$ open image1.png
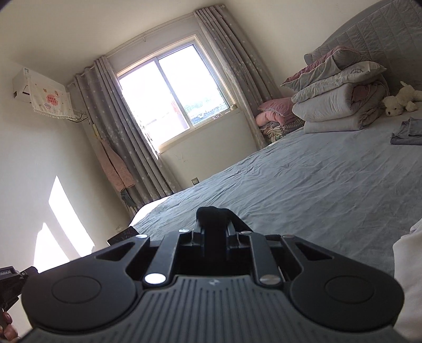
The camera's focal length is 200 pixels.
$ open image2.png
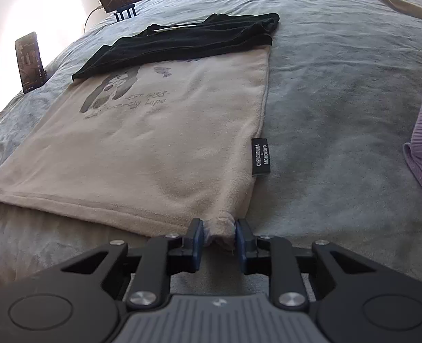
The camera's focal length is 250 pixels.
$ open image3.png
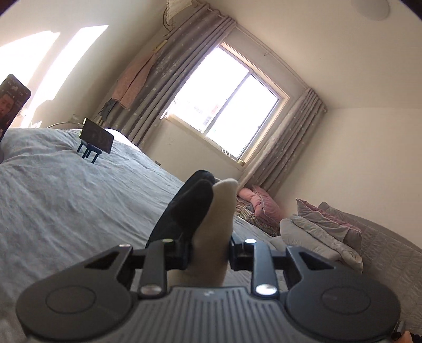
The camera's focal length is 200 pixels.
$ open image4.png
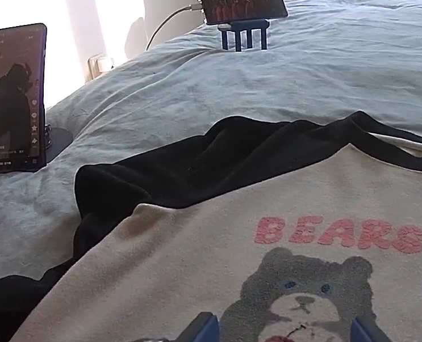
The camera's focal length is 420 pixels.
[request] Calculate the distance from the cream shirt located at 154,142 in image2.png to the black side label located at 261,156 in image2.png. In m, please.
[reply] 0.10
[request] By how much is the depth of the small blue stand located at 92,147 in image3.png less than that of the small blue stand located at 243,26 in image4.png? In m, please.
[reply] 0.12
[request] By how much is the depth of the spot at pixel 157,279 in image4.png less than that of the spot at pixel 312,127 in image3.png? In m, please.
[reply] 2.44
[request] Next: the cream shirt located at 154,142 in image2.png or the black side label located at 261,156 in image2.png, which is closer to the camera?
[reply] black side label
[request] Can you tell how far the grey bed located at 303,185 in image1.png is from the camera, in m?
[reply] 0.64
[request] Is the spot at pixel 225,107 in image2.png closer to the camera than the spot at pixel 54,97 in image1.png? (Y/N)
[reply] Y.
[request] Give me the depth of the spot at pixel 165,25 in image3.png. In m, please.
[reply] 1.77
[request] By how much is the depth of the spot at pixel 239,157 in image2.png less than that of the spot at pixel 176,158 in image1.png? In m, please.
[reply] 2.41
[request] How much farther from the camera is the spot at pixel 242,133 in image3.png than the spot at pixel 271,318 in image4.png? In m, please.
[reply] 2.58
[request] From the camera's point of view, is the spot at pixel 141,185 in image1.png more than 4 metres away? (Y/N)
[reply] N.
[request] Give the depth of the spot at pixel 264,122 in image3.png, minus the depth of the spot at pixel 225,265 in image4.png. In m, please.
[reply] 2.54
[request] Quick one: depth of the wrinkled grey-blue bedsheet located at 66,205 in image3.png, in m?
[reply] 0.29
